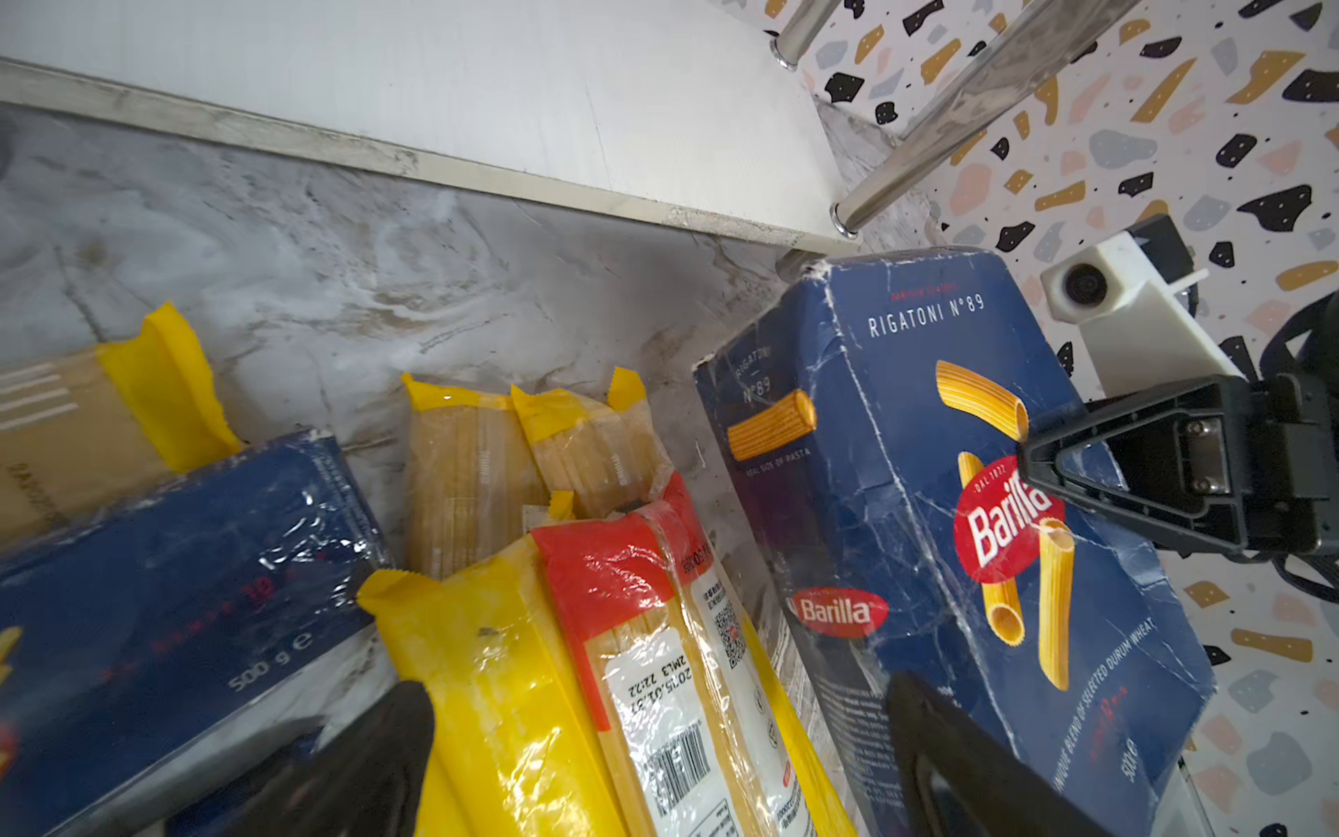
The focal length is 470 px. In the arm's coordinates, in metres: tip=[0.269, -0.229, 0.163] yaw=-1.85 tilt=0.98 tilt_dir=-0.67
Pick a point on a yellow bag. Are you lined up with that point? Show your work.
Yellow bag: at (492, 689)
Spot straight below the gripper: (519, 689)
Gap right in the image ≈ -0.009 m
Gap up in the image ≈ 0.000 m
Image right, in the arm's axes = (cos(yaw), sin(yaw)) = (cos(-1.85), sin(-1.85)) = (-0.276, -0.961)
Image up, in the arm's axes = (-sin(yaw), cos(yaw)) = (0.961, -0.276)
Move = gap right · image right + gap up · image up = -0.009 · (-0.276, -0.961) + 0.000 · (0.961, -0.276) = (0.002, 0.009) m
New position = tip + move = (0.269, -0.229) + (0.002, 0.009) = (0.271, -0.220) m
Distance to move = √(0.002² + 0.009²) = 0.009 m
Lined up (within 0.02 m)? 0.009 < 0.02, so yes
